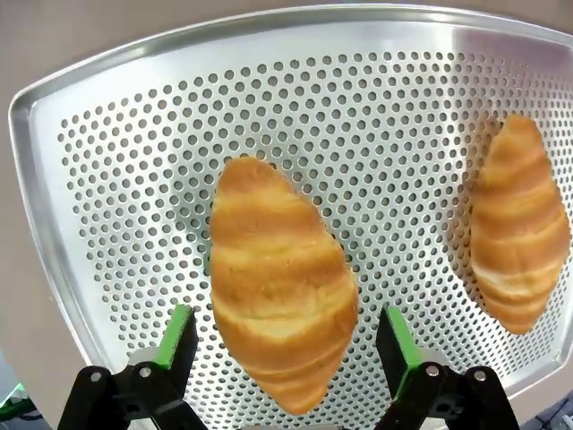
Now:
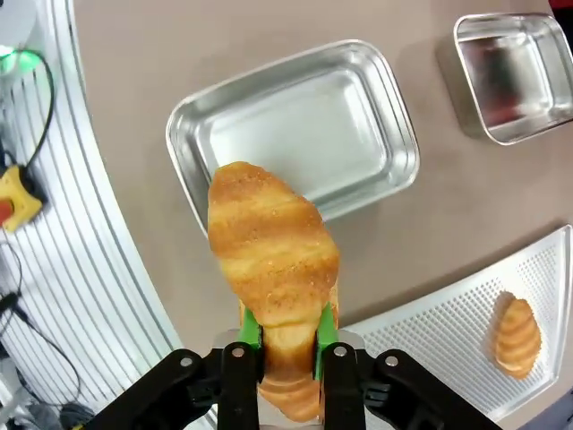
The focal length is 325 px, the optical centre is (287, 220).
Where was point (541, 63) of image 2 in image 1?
out of view
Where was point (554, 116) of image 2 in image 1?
out of view
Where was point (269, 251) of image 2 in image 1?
moved
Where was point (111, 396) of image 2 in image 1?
out of view
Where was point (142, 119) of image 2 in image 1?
out of view
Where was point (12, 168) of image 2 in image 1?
out of view
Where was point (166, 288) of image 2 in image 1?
out of view
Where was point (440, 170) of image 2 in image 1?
out of view
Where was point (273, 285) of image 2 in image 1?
moved
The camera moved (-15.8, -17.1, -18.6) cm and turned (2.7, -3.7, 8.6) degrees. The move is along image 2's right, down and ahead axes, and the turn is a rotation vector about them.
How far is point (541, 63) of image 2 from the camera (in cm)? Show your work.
Same point in image 1: out of view, so can't triangulate
Depth by eye: about 27.7 cm
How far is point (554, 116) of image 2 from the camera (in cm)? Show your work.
Same point in image 1: out of view, so can't triangulate
Depth by eye: about 26.6 cm
